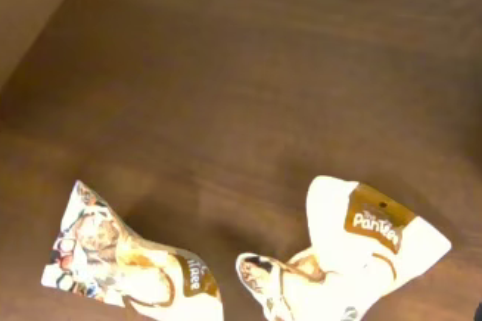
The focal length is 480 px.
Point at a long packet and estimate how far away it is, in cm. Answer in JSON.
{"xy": [127, 271], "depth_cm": 48.5}
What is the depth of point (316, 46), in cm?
66.5
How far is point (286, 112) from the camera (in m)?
0.615
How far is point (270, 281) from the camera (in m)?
0.449
